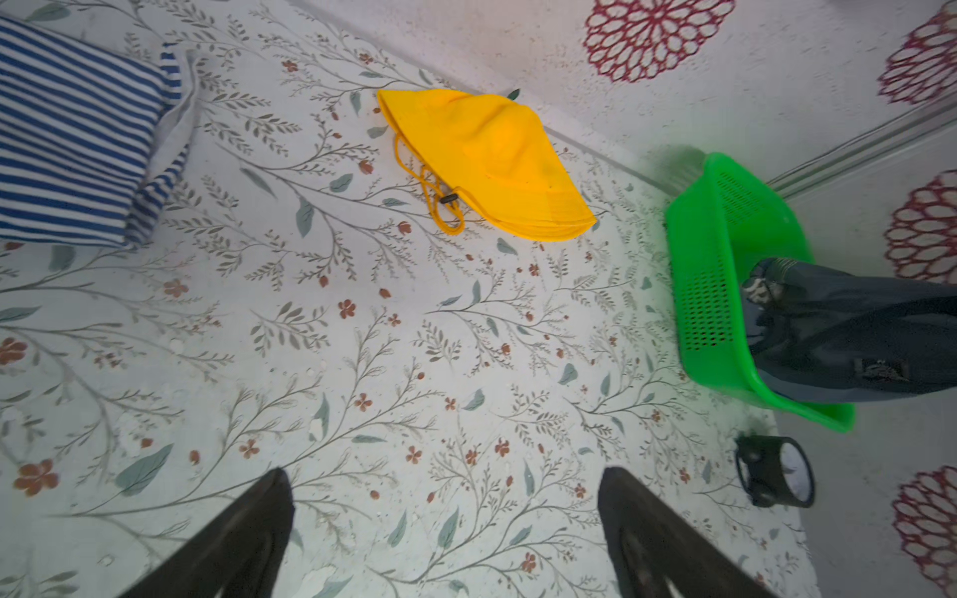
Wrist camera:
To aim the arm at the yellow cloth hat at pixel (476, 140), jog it 0.04 m right and 0.06 m up.
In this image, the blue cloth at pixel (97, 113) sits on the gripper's left.
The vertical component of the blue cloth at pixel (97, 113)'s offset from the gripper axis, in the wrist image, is 0.09 m up.
